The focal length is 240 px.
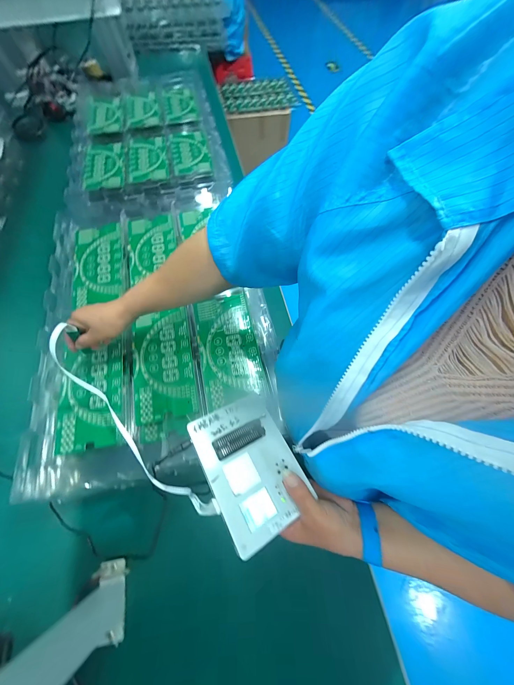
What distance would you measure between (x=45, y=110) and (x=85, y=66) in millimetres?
258

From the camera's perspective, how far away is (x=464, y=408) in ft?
0.53

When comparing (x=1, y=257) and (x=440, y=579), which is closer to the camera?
(x=440, y=579)

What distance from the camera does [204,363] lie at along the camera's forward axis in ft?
1.52

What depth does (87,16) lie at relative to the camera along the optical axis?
2.517 ft

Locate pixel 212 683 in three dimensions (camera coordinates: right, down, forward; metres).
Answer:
(-0.069, 0.528, 0.371)

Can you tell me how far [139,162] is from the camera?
26.94 inches

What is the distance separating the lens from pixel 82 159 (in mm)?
683

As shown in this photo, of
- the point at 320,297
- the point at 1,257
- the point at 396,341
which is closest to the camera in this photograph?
the point at 396,341

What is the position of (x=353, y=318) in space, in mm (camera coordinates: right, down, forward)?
(80, -20, 199)

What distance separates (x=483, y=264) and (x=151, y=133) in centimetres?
98.2

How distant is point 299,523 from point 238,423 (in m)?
0.13

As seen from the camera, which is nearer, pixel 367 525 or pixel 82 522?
pixel 367 525

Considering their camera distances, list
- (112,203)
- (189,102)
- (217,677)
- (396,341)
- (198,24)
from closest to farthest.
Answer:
(396,341)
(217,677)
(112,203)
(189,102)
(198,24)

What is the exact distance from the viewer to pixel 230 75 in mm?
1564

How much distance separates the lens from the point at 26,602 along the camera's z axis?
39.4cm

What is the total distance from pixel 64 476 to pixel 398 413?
0.49m

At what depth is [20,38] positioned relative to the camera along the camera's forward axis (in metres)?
0.84

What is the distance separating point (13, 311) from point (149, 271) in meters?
0.51

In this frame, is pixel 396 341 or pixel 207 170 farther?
pixel 207 170

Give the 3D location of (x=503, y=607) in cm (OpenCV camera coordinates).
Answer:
(23.8, 25.6, 23.1)

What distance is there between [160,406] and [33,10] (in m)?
1.32

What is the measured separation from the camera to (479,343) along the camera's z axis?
16.2cm
